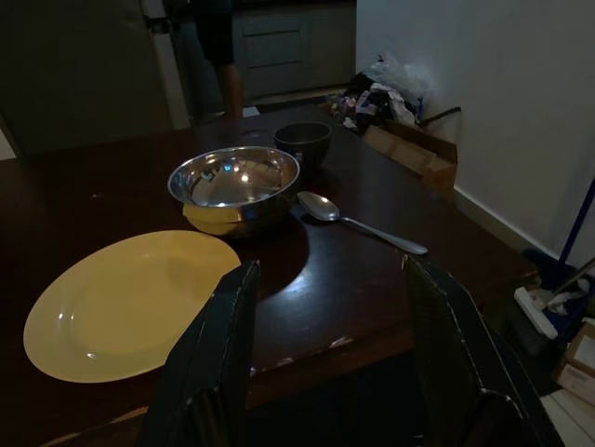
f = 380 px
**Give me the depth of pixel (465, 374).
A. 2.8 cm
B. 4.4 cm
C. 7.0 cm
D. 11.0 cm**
C

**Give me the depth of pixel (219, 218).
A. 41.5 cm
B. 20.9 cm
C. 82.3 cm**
A

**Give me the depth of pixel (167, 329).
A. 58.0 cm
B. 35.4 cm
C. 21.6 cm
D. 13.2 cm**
B

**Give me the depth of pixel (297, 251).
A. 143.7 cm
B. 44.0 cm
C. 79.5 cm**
B

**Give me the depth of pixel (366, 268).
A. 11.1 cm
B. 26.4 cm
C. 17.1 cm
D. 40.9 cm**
D

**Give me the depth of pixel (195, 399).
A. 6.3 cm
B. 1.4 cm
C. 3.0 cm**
A

